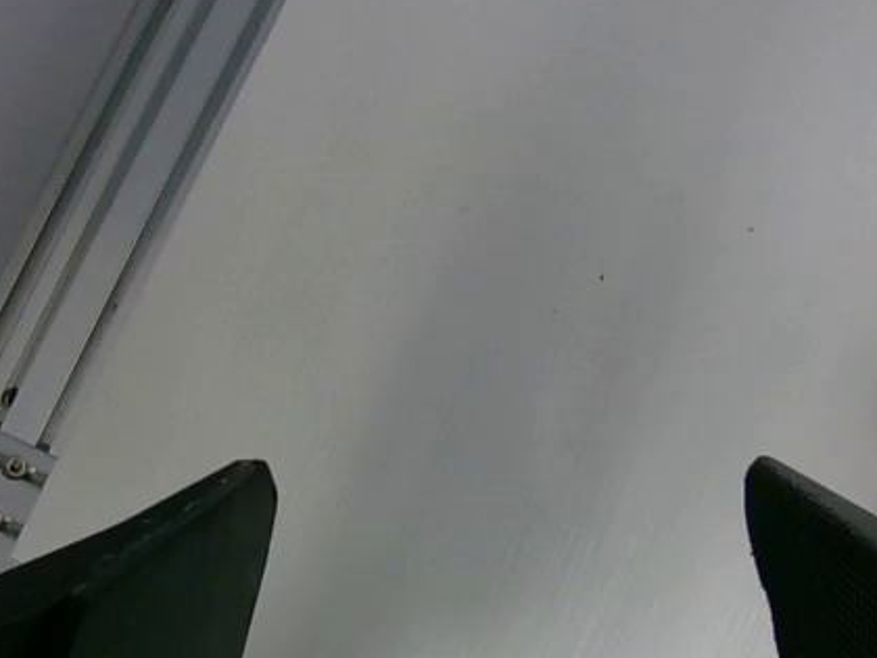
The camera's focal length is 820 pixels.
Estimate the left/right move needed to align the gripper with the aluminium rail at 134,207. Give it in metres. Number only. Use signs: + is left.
+0.205

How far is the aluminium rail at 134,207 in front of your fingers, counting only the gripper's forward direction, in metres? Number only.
0.278

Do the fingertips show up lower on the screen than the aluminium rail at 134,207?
yes

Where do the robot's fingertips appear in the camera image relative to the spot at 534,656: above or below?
above

